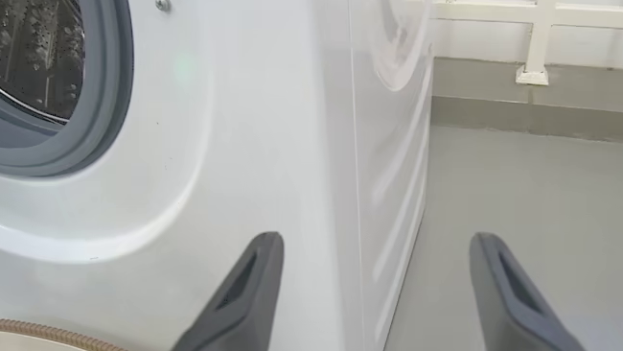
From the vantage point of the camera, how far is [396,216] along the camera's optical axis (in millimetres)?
515

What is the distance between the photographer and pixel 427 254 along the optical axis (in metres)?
0.701

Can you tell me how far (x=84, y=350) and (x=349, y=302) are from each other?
272 mm

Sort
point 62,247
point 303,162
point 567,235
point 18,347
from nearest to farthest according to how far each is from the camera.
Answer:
point 303,162 → point 62,247 → point 18,347 → point 567,235

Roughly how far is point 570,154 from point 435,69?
1.199 feet

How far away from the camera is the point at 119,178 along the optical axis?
0.375 meters

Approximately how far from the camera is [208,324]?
81 millimetres

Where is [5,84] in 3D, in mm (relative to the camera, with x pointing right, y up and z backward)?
(-305, 91, -498)

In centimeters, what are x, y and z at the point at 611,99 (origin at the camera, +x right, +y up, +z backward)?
(63.0, 16.0, -94.3)

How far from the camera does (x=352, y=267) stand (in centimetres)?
35.5

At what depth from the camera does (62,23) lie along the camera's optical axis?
0.614 m

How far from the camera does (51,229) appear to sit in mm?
444

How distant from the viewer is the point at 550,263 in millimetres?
663

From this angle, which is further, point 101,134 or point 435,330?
point 435,330

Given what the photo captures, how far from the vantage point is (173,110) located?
1.031 feet

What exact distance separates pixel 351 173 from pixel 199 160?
98 mm

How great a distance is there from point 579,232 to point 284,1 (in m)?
0.670

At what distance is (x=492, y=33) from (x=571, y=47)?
20.7cm

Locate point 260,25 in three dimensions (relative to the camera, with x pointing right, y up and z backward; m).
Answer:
(-0.026, 0.075, -0.240)

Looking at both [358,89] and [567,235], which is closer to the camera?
[358,89]

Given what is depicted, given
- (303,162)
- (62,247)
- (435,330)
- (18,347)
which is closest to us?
(303,162)

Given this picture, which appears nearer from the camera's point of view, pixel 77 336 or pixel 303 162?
pixel 303 162

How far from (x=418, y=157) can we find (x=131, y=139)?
38.0cm
